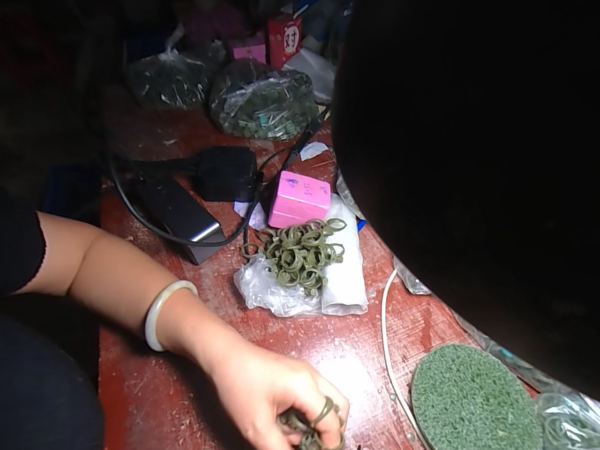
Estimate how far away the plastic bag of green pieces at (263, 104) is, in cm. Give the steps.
Opposite edges: (208, 102), (316, 102)
True span ≈ 20.3 cm
Apparent span = 316 − 208 = 108 px
Focal length ≈ 280 px
Distance = focal length × true span / apparent span = 280 × 20.3 / 108 = 52.6 cm
